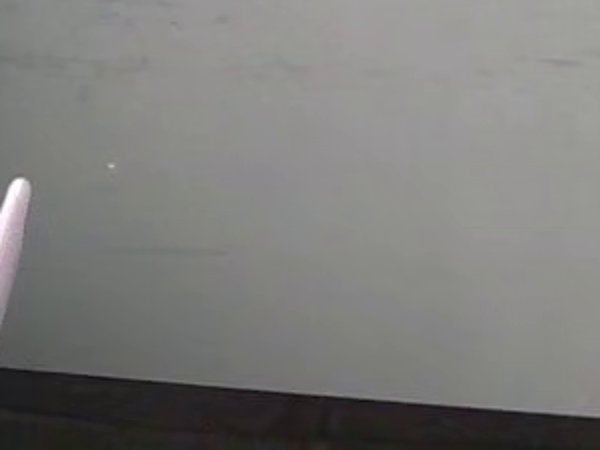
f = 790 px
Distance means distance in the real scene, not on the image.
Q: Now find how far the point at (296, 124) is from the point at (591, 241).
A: ~29.0 cm
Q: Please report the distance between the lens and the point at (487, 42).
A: ~65.6 cm
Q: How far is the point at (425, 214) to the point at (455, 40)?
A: ~16.2 cm
